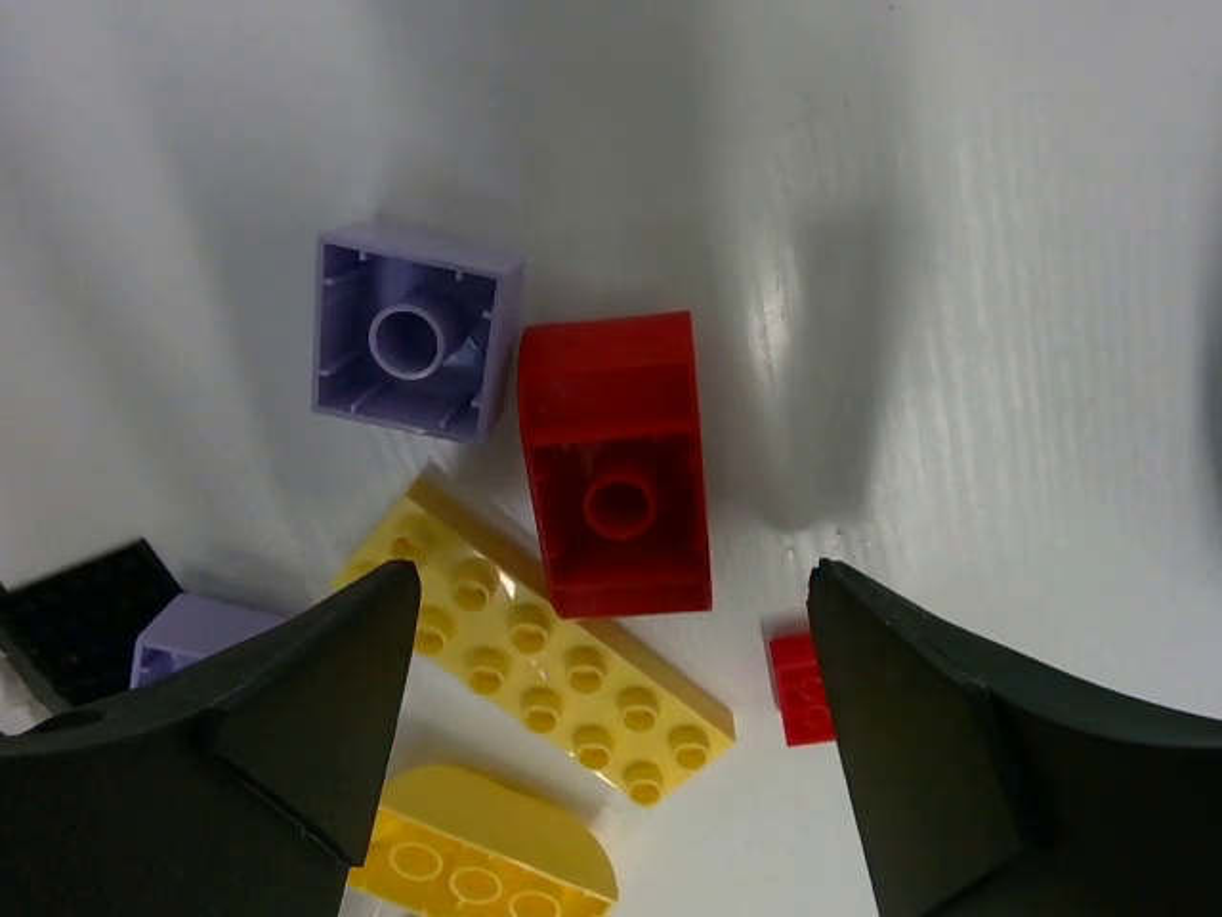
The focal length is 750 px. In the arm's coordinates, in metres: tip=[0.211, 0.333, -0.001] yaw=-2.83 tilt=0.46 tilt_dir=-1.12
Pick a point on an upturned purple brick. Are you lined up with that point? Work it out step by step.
Upturned purple brick: at (417, 333)
Going straight down, the gripper lands at: (610, 577)
Error right in the image: about -0.034 m
Error up in the image: about 0.048 m
Image right, in the arm's axes = (cos(yaw), sin(yaw)) = (cos(-2.83), sin(-2.83)) = (-0.952, -0.307)
Image up, in the arm's axes = (-sin(yaw), cos(yaw)) = (0.307, -0.952)
Move = error right * image right + error up * image up = -0.034 * (-0.952, -0.307) + 0.048 * (0.307, -0.952) = (0.047, -0.035) m
New position = tip + move = (0.211, 0.333) + (0.047, -0.035) = (0.258, 0.298) m
Length of the move = sqrt(0.047^2 + (-0.035)^2) = 0.059 m
Lined up (within 0.02 m)? 0.059 >= 0.02, so no
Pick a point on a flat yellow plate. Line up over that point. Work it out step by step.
Flat yellow plate: at (535, 667)
Going straight down, the gripper lands at: (610, 577)
Error right in the image: about -0.018 m
Error up in the image: about -0.030 m
Image right, in the arm's axes = (cos(yaw), sin(yaw)) = (cos(-2.83), sin(-2.83)) = (-0.952, -0.307)
Image up, in the arm's axes = (-sin(yaw), cos(yaw)) = (0.307, -0.952)
Move = error right * image right + error up * image up = -0.018 * (-0.952, -0.307) + (-0.030) * (0.307, -0.952) = (0.008, 0.034) m
New position = tip + move = (0.211, 0.333) + (0.008, 0.034) = (0.219, 0.367) m
Length of the move = sqrt(0.008^2 + 0.034^2) = 0.035 m
Already lined up (within 0.02 m)? 0.035 >= 0.02, so no
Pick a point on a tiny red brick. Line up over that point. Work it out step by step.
Tiny red brick: at (800, 686)
Going straight down, the gripper lands at: (610, 577)
Error right in the image: about 0.042 m
Error up in the image: about -0.032 m
Image right, in the arm's axes = (cos(yaw), sin(yaw)) = (cos(-2.83), sin(-2.83)) = (-0.952, -0.307)
Image up, in the arm's axes = (-sin(yaw), cos(yaw)) = (0.307, -0.952)
Move = error right * image right + error up * image up = 0.042 * (-0.952, -0.307) + (-0.032) * (0.307, -0.952) = (-0.050, 0.018) m
New position = tip + move = (0.211, 0.333) + (-0.050, 0.018) = (0.161, 0.351) m
Length of the move = sqrt((-0.050)^2 + 0.018^2) = 0.053 m
Already lined up (within 0.02 m)? 0.053 >= 0.02, so no
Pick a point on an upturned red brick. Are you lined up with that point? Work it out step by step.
Upturned red brick: at (617, 469)
Going straight down, the gripper lands at: (610, 577)
Error right in the image: about 0.001 m
Error up in the image: about 0.024 m
Image right, in the arm's axes = (cos(yaw), sin(yaw)) = (cos(-2.83), sin(-2.83)) = (-0.952, -0.307)
Image up, in the arm's axes = (-sin(yaw), cos(yaw)) = (0.307, -0.952)
Move = error right * image right + error up * image up = 0.001 * (-0.952, -0.307) + 0.024 * (0.307, -0.952) = (0.006, -0.023) m
New position = tip + move = (0.211, 0.333) + (0.006, -0.023) = (0.217, 0.310) m
Length of the move = sqrt(0.006^2 + (-0.023)^2) = 0.024 m
Lined up (within 0.02 m)? 0.024 >= 0.02, so no
